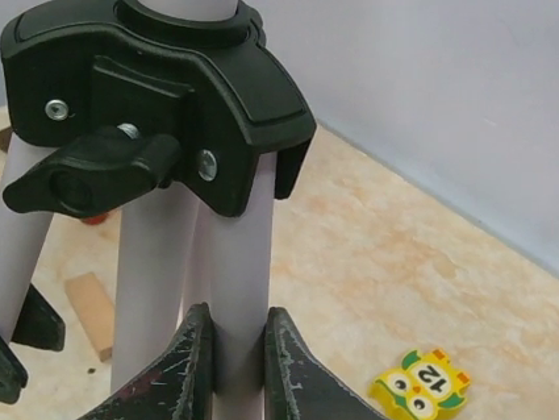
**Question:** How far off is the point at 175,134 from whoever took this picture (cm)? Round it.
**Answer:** 11 cm

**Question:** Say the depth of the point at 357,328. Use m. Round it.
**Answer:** 0.47 m

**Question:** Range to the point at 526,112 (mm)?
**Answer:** 563 mm

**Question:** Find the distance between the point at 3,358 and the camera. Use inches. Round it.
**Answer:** 6 in

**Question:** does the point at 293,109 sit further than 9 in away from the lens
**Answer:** No

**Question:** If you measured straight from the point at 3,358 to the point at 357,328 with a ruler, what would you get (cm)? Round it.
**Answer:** 36 cm

